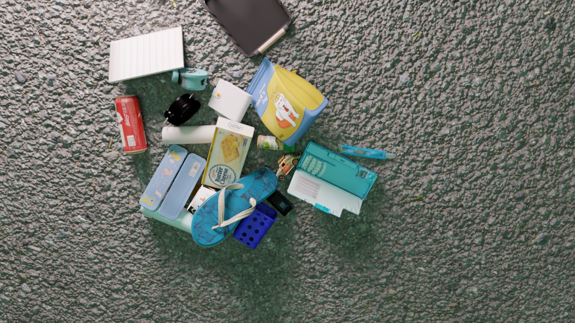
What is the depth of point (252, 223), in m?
1.201
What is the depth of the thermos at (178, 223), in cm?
125.4
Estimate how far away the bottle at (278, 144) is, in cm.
120.8
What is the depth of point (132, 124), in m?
1.160
